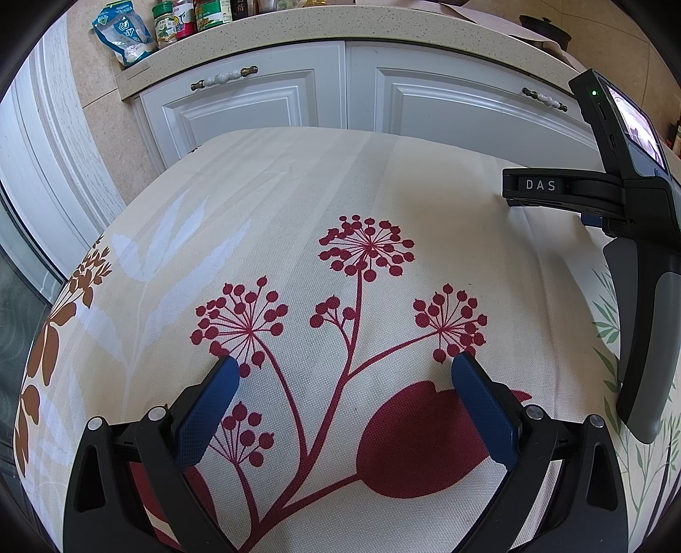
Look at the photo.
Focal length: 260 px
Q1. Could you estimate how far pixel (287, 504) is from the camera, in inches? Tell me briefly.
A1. The camera is separated from pixel (287, 504) by 3.0 inches.

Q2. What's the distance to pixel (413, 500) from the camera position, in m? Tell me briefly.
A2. Looking through the camera, pixel (413, 500) is about 0.076 metres away.

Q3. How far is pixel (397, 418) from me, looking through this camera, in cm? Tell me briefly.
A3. In this image, the depth of pixel (397, 418) is roughly 9.8 centimetres.

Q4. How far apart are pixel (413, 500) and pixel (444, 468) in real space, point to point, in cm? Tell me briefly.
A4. The estimated distance from pixel (444, 468) to pixel (413, 500) is 1.9 centimetres.

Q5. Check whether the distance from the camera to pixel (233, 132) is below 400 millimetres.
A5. Yes

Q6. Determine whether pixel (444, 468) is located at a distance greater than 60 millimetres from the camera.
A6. Yes

